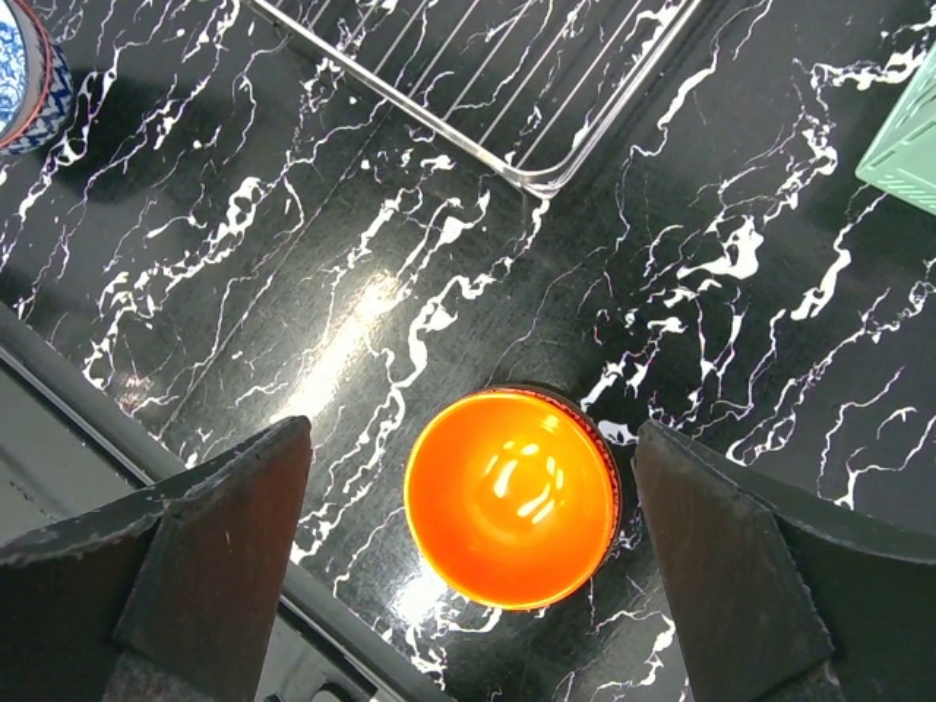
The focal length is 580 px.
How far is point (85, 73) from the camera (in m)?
0.450
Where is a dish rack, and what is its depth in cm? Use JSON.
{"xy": [521, 81], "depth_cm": 39.1}
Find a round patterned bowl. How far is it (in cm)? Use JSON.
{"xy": [512, 493], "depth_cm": 32.2}
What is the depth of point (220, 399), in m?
0.420
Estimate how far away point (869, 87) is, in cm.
35.3
